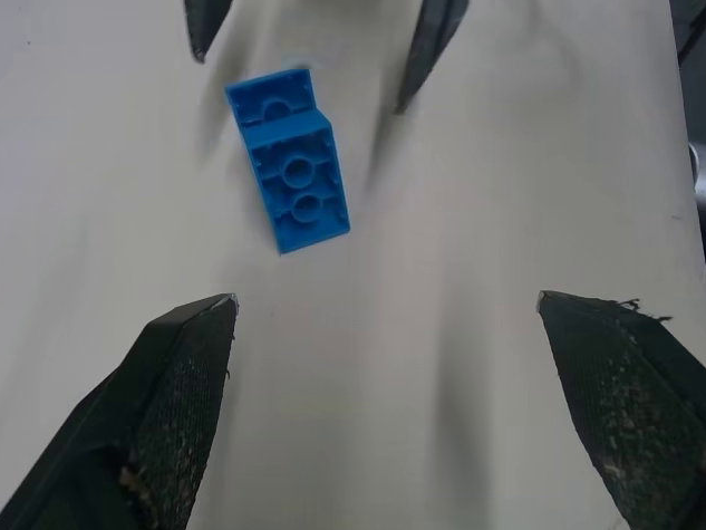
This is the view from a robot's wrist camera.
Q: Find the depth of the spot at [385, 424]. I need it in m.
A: 0.147 meters
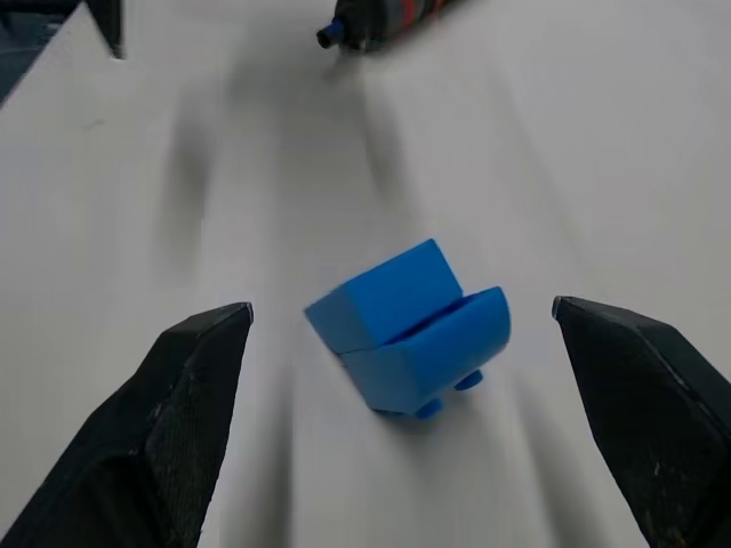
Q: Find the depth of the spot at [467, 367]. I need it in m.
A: 0.116 meters
